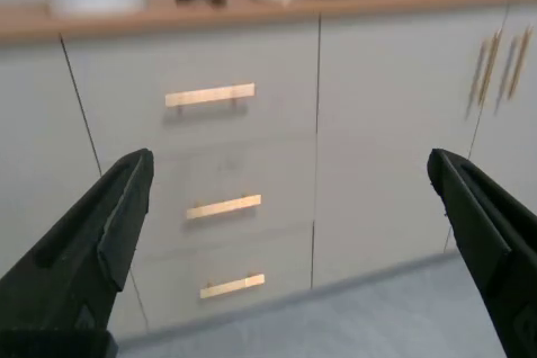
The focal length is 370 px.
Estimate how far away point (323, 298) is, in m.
1.069
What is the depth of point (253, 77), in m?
0.650
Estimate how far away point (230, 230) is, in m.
0.799
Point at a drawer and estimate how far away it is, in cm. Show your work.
Pixel: (173, 278)
Opposite edges: (140, 297), (310, 259)
Size in the image = √((310 − 140)² + (297 − 259)²) = 174 px
Real size ≈ 40.2 cm
Depth = focal length × real size / size in the image = 370 × 40.2 / 174 = 85.5 cm
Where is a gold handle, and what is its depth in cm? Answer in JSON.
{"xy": [253, 280], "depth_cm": 87.6}
